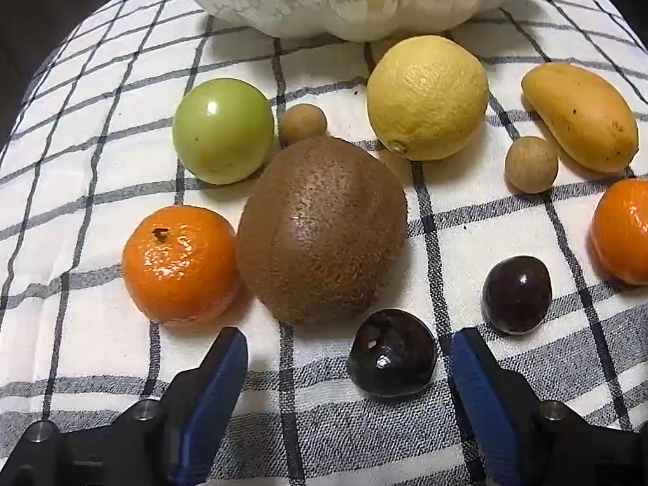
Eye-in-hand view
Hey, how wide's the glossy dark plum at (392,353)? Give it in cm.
About 2.8 cm.
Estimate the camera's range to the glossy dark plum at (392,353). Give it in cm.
About 11.6 cm.
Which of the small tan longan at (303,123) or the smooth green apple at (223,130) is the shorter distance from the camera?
The smooth green apple.
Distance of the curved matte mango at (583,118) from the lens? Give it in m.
About 0.156 m.
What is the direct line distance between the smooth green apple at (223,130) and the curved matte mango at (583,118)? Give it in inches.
About 6.4 in.
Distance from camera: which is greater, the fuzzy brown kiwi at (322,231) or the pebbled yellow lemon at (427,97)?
The pebbled yellow lemon.
